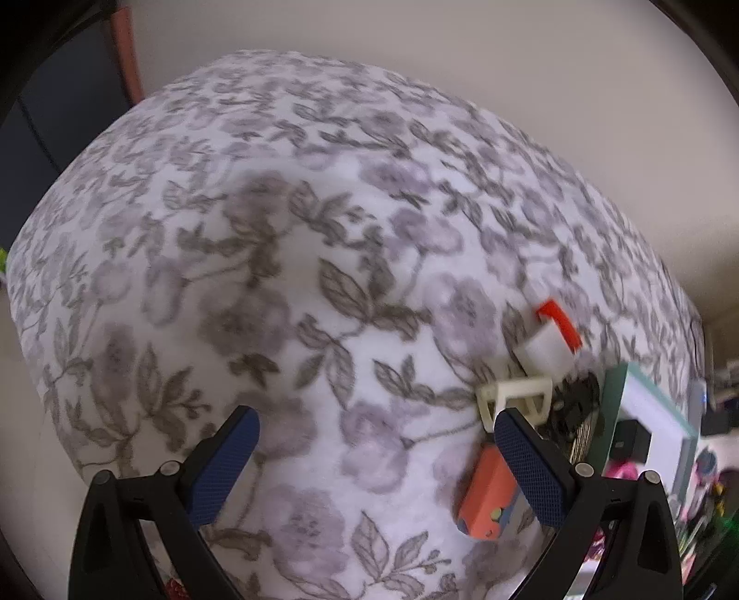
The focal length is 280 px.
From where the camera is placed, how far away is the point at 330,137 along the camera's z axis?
26.1cm

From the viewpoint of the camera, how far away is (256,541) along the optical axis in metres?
0.137

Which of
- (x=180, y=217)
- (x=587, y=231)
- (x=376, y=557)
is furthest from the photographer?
(x=587, y=231)

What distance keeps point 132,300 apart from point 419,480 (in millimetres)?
266

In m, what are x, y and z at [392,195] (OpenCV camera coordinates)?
(0.016, -0.118, 0.241)

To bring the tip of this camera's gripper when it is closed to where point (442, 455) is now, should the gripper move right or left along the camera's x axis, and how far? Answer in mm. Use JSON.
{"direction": "right", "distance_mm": 47}

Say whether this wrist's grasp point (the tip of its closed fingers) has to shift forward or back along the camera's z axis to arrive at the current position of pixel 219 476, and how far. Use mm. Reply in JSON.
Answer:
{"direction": "back", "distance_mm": 60}

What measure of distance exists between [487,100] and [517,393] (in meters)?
0.455

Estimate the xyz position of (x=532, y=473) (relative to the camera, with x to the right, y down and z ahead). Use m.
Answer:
(0.052, 0.049, 0.073)

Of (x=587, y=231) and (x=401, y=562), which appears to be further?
(x=587, y=231)

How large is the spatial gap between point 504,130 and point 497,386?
1.279 feet

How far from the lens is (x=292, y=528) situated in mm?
145

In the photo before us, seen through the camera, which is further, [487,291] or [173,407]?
[487,291]

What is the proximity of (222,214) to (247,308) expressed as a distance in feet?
0.321

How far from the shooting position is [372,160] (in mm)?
253

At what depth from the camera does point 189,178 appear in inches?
8.71

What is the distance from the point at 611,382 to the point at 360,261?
10.38 inches

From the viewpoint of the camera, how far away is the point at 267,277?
0.653ft

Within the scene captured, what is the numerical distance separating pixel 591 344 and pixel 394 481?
22.8cm

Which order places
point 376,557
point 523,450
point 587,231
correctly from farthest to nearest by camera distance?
point 587,231
point 376,557
point 523,450

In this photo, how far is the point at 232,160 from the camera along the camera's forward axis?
0.234 m

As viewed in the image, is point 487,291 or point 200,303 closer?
point 200,303

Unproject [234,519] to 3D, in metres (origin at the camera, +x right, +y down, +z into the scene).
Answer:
(-0.094, 0.130, 0.140)

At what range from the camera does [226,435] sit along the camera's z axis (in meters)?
0.081

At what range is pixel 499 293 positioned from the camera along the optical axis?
0.224m

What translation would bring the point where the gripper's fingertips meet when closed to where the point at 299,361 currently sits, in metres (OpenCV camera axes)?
(-0.050, -0.010, 0.053)

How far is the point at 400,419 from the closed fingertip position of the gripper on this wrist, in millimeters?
61
